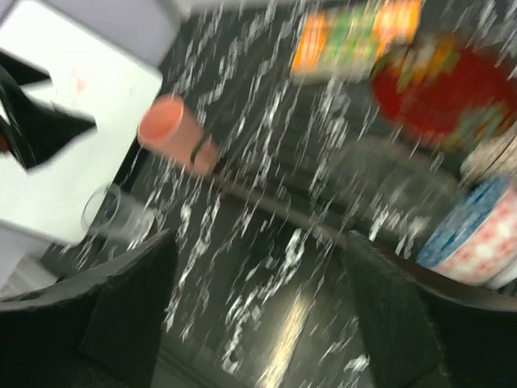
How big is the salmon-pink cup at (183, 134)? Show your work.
Real size ~ 13.7 cm
Edges: (146, 113), (218, 154)
Size in pixels = sqrt((218 - 146)**2 + (154 - 113)**2) = 83 px
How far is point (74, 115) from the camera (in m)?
0.32
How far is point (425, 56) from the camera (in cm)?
33.2
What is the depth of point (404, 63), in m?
0.35
